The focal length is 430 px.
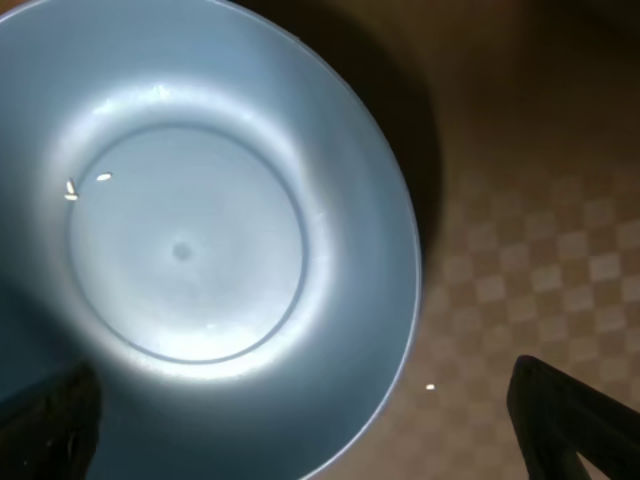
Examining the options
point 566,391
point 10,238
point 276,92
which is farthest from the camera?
point 10,238

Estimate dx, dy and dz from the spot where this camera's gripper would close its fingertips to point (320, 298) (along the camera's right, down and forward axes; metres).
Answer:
(0.006, -0.008, 0.106)

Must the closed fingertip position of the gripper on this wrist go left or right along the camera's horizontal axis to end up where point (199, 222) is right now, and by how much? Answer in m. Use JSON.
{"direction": "left", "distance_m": 0.050}

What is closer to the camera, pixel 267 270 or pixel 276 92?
pixel 276 92

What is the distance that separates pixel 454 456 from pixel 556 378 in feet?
0.54

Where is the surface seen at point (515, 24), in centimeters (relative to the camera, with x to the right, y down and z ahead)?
(7.8, -8.6, 17.6)

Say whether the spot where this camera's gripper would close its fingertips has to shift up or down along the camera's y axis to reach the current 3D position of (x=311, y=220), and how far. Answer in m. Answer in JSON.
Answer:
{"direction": "up", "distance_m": 0.043}

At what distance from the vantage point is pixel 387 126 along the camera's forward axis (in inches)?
7.36

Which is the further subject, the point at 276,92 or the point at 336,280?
the point at 336,280

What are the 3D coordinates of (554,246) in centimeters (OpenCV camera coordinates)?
(10.3, 0.3, 19.7)

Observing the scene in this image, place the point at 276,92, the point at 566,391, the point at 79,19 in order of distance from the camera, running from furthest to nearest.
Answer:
1. the point at 276,92
2. the point at 79,19
3. the point at 566,391

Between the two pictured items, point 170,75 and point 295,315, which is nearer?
point 170,75

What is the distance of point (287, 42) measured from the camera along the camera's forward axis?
13.4 cm

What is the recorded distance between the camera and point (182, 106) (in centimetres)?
18.1

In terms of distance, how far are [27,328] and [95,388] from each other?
14.1cm

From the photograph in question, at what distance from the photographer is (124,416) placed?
8.02 inches

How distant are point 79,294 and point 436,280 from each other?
173mm

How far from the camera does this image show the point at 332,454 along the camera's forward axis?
6.62 inches

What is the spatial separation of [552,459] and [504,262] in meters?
0.12

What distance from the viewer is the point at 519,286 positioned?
202 mm

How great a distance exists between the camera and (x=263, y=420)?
0.20m

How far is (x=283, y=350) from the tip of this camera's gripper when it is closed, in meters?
0.11

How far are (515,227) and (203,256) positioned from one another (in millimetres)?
142

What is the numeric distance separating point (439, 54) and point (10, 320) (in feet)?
0.74

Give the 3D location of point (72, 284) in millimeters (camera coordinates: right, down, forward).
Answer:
(-122, 22, 206)

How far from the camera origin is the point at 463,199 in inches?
7.62

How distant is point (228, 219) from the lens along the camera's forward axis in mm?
196
